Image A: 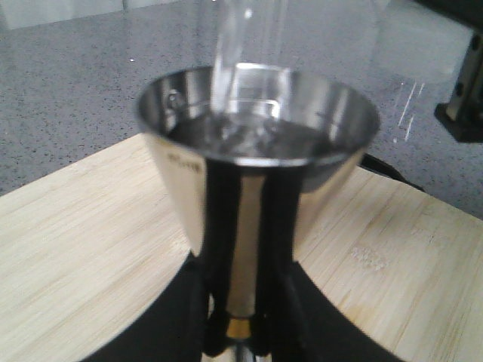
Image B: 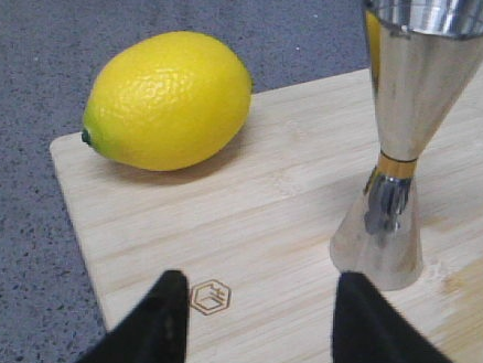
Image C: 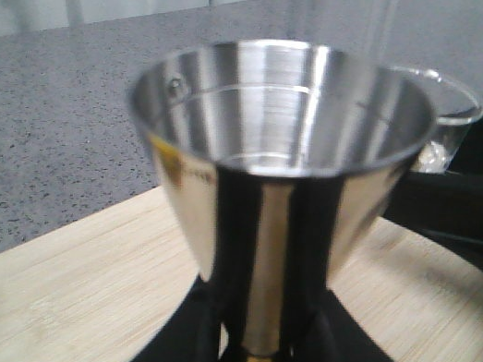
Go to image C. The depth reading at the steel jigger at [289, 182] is 2.3 in.
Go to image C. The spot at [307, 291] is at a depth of 3.1 in.
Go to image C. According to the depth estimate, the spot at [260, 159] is 4.0 in from the camera.
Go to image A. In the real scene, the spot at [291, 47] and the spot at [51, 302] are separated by 17.5 in, point to point.
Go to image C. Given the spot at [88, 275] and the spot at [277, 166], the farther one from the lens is the spot at [88, 275].
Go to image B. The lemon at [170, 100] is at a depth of 9.7 in.
